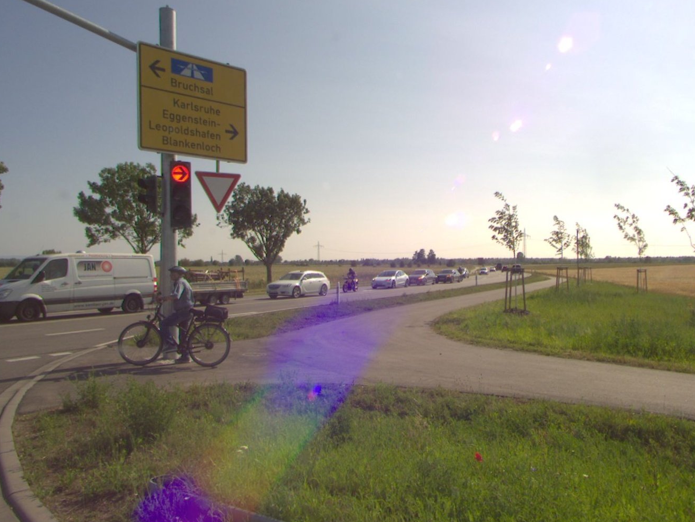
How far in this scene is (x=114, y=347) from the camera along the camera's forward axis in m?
10.7

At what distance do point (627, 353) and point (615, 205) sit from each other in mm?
29343

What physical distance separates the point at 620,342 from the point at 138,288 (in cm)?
1757

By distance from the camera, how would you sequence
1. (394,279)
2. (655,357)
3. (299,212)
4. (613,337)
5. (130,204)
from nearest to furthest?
(655,357) < (613,337) < (130,204) < (394,279) < (299,212)

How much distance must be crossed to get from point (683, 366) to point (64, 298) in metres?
18.8

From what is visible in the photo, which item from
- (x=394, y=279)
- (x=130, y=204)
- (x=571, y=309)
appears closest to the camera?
(x=571, y=309)

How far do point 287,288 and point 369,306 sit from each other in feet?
26.5

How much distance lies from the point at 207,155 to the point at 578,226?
1678 inches

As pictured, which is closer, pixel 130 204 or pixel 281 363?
pixel 281 363

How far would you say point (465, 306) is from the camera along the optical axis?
24517 mm

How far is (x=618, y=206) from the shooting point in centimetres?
3595

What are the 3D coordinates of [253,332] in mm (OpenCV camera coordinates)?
(-2440, 1812, 13773)

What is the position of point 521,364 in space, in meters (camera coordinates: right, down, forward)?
(3.36, 1.91, 9.71)

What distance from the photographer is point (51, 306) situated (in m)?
18.5

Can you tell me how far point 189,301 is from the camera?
9095mm

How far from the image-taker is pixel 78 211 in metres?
38.6

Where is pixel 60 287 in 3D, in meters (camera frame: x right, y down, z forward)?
(-9.98, 0.89, 18.74)

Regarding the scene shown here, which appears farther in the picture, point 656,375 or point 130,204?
point 130,204

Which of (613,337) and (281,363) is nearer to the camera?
(281,363)

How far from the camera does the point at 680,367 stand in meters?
9.42

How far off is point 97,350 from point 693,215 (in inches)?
862

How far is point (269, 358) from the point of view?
1003cm

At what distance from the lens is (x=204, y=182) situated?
32.2ft
